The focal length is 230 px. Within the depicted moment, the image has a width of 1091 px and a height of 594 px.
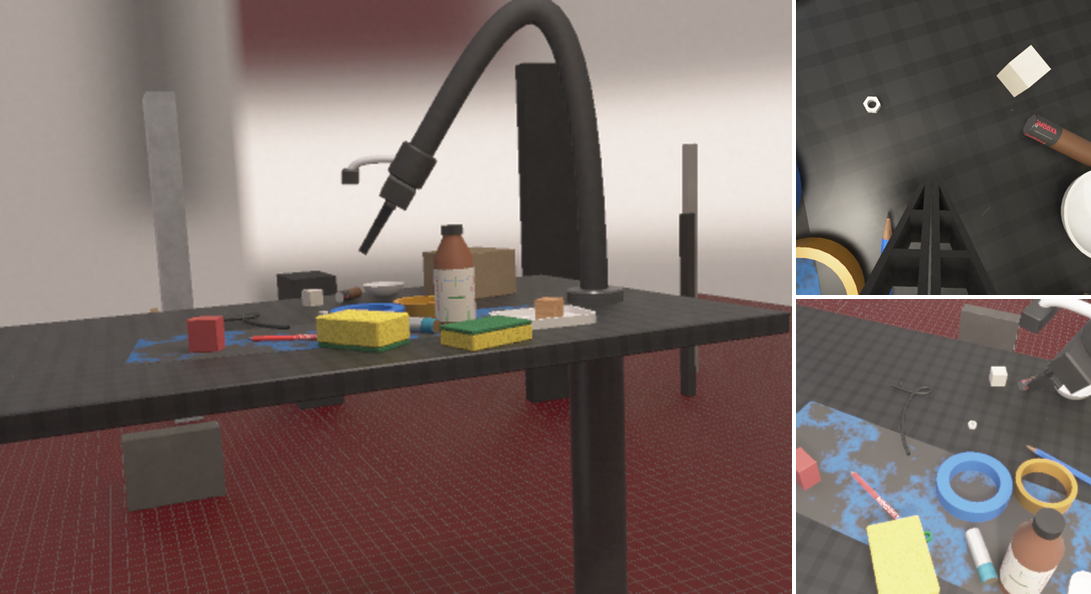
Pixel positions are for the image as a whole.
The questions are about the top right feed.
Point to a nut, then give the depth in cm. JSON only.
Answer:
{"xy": [870, 100], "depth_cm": 20.2}

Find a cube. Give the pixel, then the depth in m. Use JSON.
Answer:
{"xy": [1023, 71], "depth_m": 0.201}

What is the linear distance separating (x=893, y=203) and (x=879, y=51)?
141mm

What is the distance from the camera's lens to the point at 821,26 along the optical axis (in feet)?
0.672

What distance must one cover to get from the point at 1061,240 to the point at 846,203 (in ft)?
0.665

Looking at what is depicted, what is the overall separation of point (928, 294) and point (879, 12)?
262 millimetres

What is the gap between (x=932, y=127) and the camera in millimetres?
213

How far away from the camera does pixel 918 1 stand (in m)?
0.221

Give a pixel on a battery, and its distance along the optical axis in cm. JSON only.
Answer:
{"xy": [1063, 140], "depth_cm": 21.0}

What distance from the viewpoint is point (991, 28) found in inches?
9.06

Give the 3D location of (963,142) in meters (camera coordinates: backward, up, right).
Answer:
(-0.216, 0.004, 0.019)

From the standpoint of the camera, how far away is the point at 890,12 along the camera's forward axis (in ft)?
0.708

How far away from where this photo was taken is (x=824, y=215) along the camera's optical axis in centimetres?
19.2

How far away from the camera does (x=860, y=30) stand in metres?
0.210

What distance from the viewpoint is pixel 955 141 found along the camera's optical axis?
215 millimetres

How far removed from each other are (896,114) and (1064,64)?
17.7 cm

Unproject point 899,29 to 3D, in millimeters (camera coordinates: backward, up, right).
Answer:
(-216, 113, -43)
